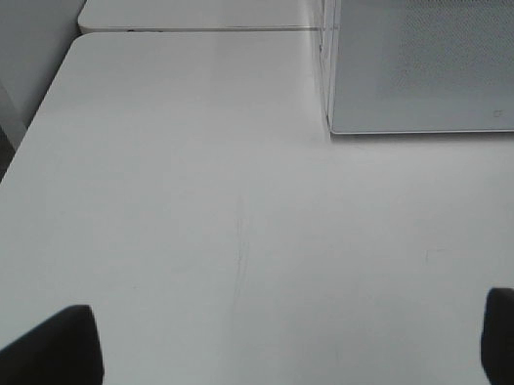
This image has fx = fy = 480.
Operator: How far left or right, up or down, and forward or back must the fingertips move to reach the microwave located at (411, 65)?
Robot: Right by 12 cm, up by 4 cm and forward by 40 cm.
